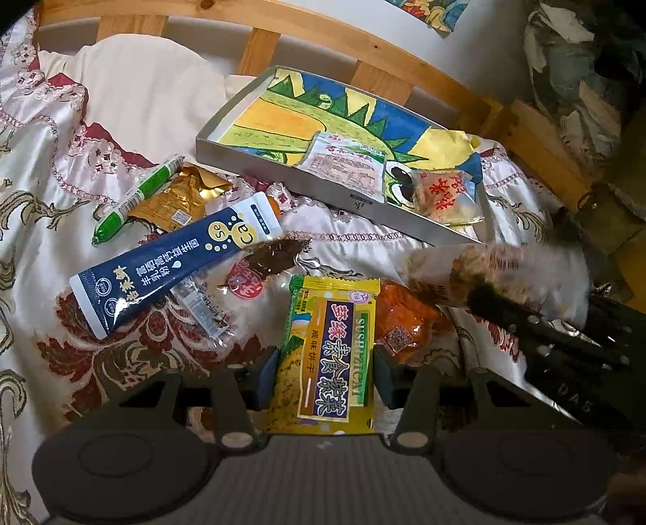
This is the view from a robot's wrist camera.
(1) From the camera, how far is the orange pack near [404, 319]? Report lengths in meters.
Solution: The camera is 0.197 meters from the orange pack near [404, 319].
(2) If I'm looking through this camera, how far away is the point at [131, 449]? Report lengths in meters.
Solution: Looks like 0.047 meters.
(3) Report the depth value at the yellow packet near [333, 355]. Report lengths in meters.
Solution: 0.146 meters.
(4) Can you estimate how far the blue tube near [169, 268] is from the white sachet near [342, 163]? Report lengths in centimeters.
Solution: 22.6 centimeters
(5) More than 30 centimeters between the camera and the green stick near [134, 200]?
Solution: no
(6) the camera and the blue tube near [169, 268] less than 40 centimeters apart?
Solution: yes
